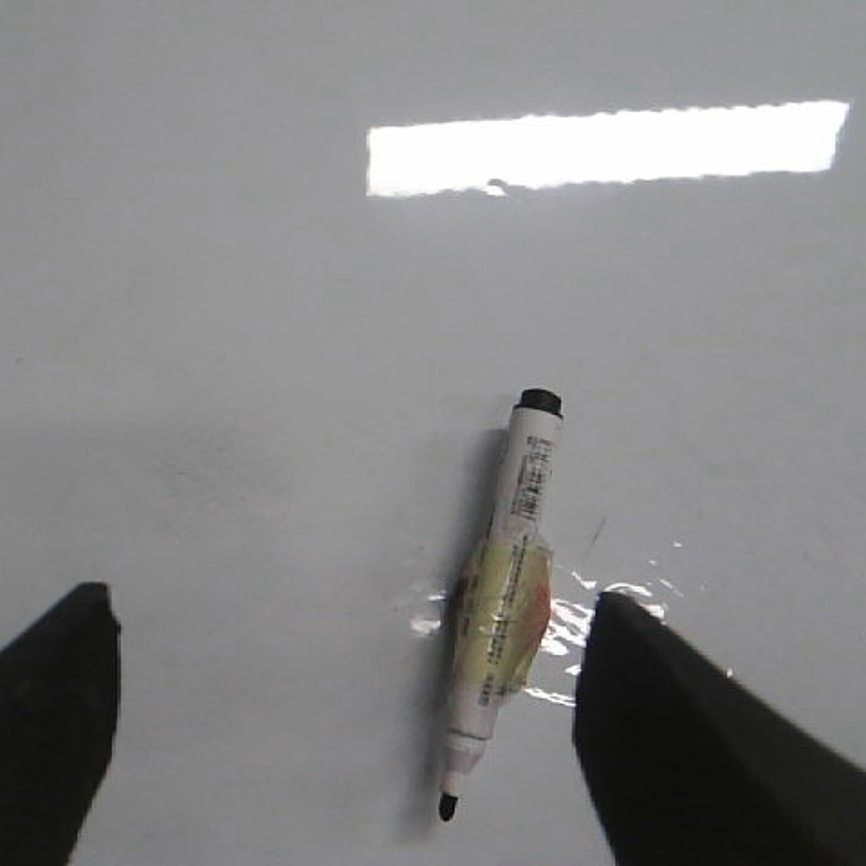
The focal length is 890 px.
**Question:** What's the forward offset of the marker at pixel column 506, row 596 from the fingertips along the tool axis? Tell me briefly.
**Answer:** Close to 12.7cm.

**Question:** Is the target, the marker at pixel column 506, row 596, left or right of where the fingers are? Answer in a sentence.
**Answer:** The answer is right.

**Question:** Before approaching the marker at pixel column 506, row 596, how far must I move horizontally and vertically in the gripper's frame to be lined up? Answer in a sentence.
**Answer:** Shift 4.7cm to the right and 7.5cm down.

